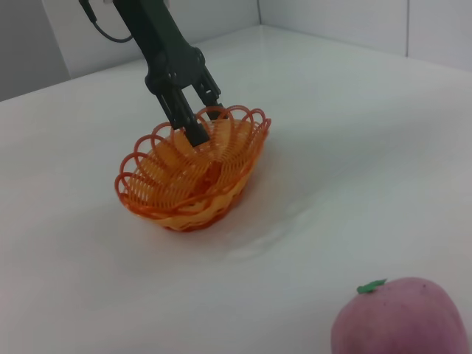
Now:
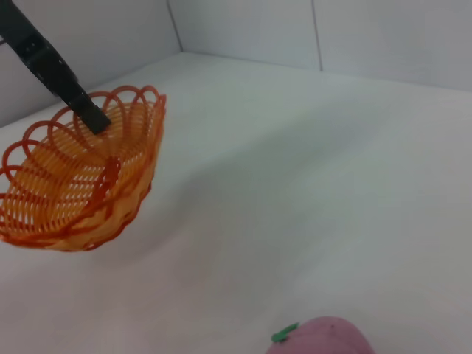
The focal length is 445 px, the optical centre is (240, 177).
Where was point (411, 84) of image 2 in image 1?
out of view
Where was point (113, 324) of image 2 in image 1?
[191, 261]
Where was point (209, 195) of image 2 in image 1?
[285, 161]
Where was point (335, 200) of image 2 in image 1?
[416, 182]
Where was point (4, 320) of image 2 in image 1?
[89, 244]
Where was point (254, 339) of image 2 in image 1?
[328, 295]
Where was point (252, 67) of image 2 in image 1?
[333, 46]
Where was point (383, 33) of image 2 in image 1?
out of view
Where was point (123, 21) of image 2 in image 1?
out of view
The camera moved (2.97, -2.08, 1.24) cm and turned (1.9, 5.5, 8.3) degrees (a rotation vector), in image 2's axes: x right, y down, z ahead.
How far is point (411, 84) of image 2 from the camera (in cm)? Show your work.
Same point in image 1: out of view, so can't triangulate
Depth by eye ≈ 51.7 cm
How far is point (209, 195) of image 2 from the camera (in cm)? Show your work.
Same point in image 1: (285, 161)
Lens distortion: small
Corrected for the turn = (285, 161) rotated by (-1.9, -5.5, -8.3) degrees = (241, 173)
Disparity in x = 241 - 209 = 32 px
Pixels from centre = 241 - 240 = 1 px
Depth = (focal length * move right - pixels from centre * move ahead) / disparity = (445 * 2.97 - 1 * 1.24) / 32 = (1321.65 - 1.24) / 32 = 1320.41 / 32 = 41.3 cm
